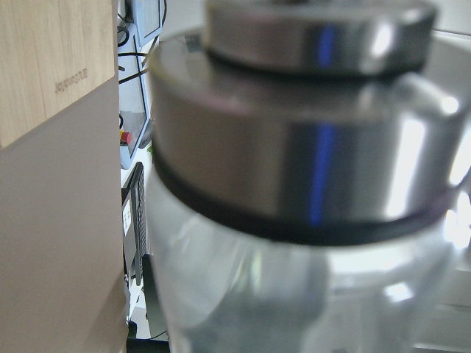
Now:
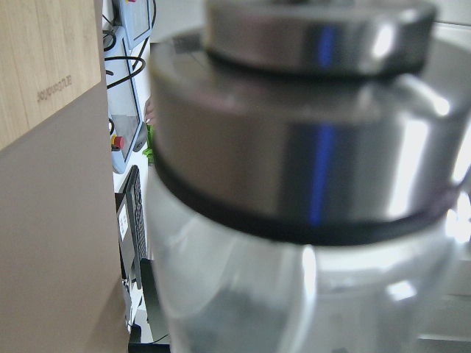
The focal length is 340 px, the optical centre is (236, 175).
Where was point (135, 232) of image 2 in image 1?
[137, 228]
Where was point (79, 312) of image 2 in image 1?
[82, 303]
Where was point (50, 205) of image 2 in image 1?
[60, 195]
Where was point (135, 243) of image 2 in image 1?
[136, 239]
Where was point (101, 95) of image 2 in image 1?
[114, 89]
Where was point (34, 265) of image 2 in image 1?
[42, 254]
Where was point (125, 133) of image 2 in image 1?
[132, 129]
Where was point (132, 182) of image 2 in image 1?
[137, 178]
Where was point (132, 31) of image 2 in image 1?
[143, 29]
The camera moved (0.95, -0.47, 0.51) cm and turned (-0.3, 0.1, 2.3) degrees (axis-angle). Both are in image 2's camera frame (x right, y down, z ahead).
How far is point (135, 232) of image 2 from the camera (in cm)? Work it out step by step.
Match in image 1: (137, 228)
Lens distortion: small
With the camera's turn undone = (137, 228) rotated by (0.3, -0.1, -2.3) degrees = (139, 230)
Parallax in x = 139 - 135 = 4 px, too small to triangulate
Estimated depth ≈ 96.3 cm
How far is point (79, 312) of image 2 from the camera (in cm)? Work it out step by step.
Match in image 1: (82, 303)
Lens distortion: small
With the camera's turn undone = (82, 303) rotated by (0.3, -0.1, -2.3) degrees = (87, 307)
Parallax in x = 87 - 79 = 8 px, too small to triangulate
Estimated depth ≈ 49.7 cm
